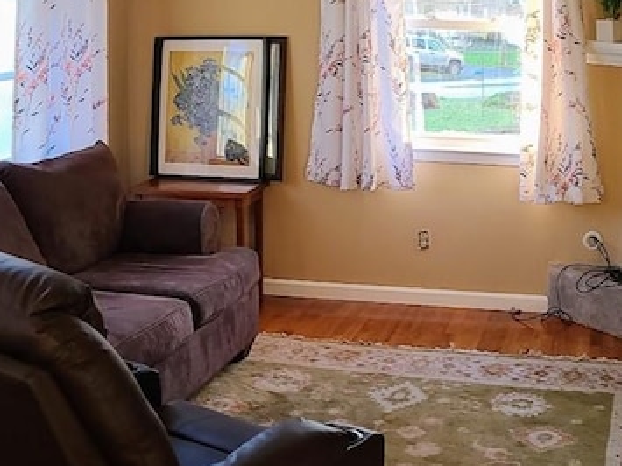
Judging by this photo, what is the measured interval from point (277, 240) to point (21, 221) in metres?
1.97

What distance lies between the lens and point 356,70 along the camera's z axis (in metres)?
5.40

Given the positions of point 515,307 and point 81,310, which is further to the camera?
point 515,307

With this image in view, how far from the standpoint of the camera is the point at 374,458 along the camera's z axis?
276cm

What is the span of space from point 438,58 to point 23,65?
203cm

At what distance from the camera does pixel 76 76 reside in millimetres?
5057

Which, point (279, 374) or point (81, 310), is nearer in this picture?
point (81, 310)

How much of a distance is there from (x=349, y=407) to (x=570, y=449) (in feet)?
2.68

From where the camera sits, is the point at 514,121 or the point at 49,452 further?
the point at 514,121

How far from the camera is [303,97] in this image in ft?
18.5

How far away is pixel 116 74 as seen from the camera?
19.0 ft

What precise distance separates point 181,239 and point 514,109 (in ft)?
6.15

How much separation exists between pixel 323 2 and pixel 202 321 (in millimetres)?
1967

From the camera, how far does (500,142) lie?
558cm

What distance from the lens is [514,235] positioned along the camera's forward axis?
5.56m

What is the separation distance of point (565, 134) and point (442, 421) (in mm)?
1759

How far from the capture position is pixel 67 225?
172 inches

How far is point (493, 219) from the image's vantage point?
219 inches

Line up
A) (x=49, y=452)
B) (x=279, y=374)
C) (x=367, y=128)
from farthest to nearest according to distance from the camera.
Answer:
(x=367, y=128) > (x=279, y=374) > (x=49, y=452)

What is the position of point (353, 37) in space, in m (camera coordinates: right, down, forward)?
(0.20, -0.92, 5.36)

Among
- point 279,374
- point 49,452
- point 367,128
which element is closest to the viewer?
point 49,452

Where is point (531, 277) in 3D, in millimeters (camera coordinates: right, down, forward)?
(1071, 216, 5586)

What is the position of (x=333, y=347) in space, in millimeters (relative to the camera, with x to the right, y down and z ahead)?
(98, 499, 4963)
